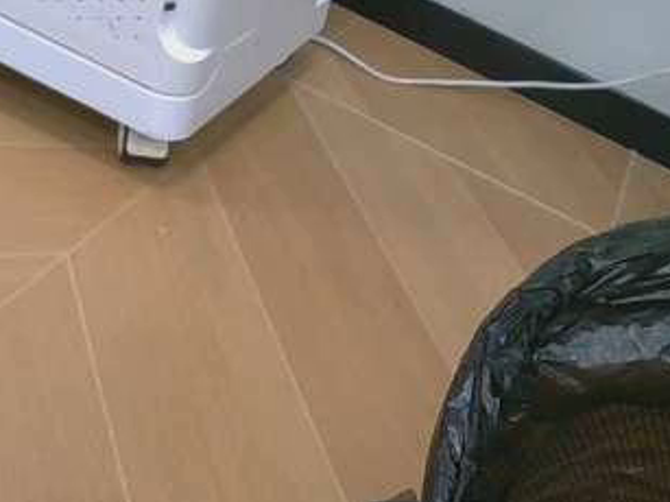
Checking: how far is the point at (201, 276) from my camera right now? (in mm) 698mm
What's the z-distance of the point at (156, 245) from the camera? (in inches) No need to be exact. 28in
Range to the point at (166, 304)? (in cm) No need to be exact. 66cm
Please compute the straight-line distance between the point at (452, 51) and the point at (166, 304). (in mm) 613mm
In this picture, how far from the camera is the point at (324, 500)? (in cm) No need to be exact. 56cm
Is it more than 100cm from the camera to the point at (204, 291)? no
